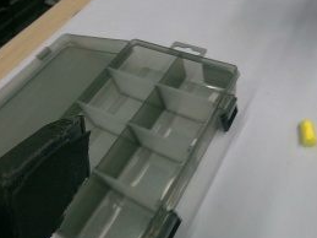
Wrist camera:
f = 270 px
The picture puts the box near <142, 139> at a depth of 253 mm.
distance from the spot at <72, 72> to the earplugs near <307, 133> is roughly 284 mm
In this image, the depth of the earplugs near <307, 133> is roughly 230 mm.
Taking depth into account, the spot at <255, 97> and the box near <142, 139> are 128 mm apart.
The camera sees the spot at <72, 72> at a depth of 354 mm.
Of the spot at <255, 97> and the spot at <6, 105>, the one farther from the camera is the spot at <6, 105>.
